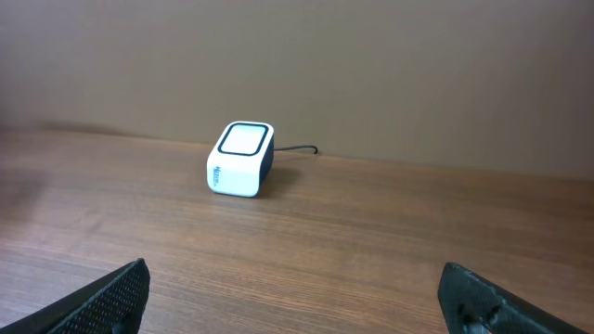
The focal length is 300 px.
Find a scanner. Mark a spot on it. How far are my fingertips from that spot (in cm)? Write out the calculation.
Where the fingertips would meet: at (293, 276), depth ≈ 9.5 cm
Scanner: at (240, 160), depth ≈ 47.0 cm
Ahead = object depth - fingertip depth = 47.0 - 9.5 = 37.5 cm
Right of the fingertips ≈ -8.3 cm
Down from the fingertips ≈ -4.3 cm
Total distance = √(ahead² + right² + down²) = √(37.5² + (-8.3)² + (-4.3)²) = 38.6 cm
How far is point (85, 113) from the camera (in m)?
0.743
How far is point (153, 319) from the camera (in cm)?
28.6
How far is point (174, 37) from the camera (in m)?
0.607
